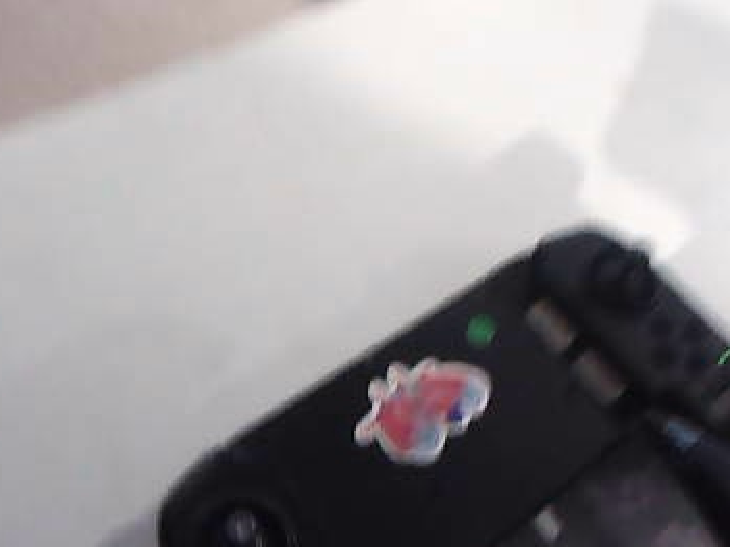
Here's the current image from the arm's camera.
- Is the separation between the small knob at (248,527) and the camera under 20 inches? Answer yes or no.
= yes
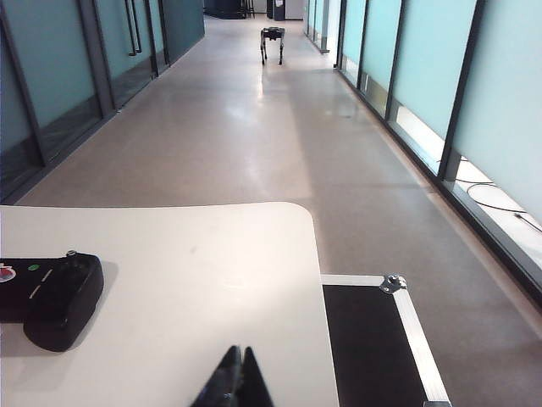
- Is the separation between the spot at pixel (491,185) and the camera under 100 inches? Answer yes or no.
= yes
